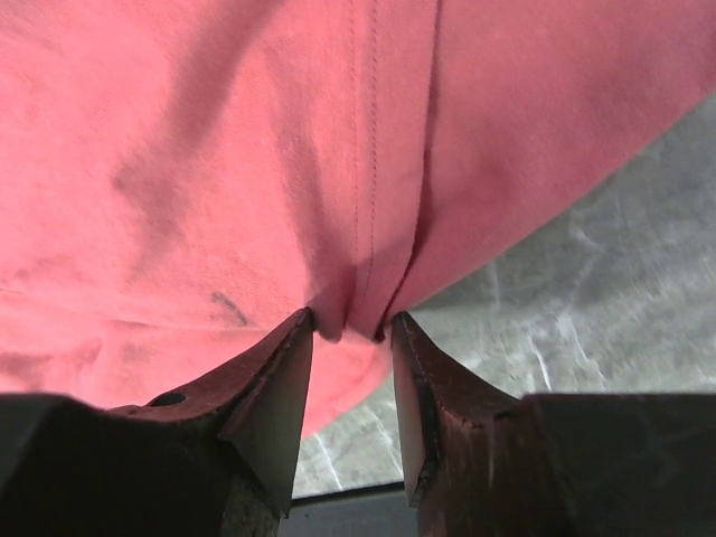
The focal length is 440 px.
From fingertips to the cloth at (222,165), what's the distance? 0.066 meters
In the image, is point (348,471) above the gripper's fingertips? no
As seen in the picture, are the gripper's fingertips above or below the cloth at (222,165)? below
